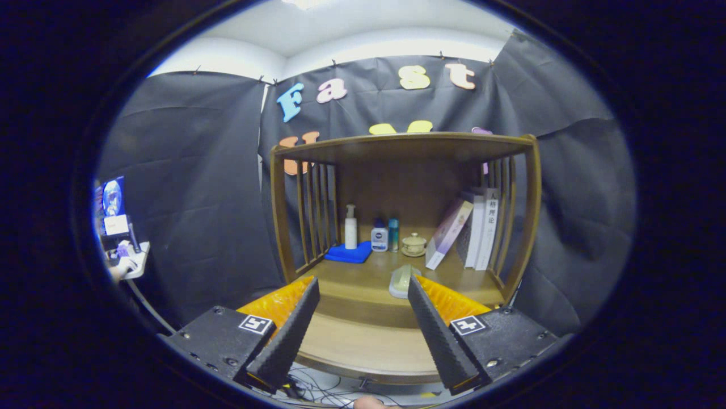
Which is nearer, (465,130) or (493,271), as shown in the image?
(493,271)

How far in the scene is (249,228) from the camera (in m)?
1.106

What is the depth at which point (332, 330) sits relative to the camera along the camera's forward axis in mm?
369

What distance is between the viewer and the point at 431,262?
0.486 meters

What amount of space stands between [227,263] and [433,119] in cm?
166.2

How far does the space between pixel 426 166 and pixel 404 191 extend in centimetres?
12.9

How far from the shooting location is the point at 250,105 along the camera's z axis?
3.271 ft

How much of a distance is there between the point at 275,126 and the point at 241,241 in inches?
39.52

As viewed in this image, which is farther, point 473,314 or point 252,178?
point 252,178

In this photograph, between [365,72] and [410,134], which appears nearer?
[410,134]

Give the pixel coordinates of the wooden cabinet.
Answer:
(530, 187)

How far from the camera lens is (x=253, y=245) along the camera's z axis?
112.6 cm

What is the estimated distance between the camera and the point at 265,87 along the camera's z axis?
3.635 ft

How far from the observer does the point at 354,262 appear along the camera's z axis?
56.1 centimetres

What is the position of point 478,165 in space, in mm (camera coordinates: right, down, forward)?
(379, -166, 530)

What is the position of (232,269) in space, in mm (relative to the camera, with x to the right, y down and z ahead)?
(-951, 503, 939)

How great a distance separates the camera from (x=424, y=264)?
526mm

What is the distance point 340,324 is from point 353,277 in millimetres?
168
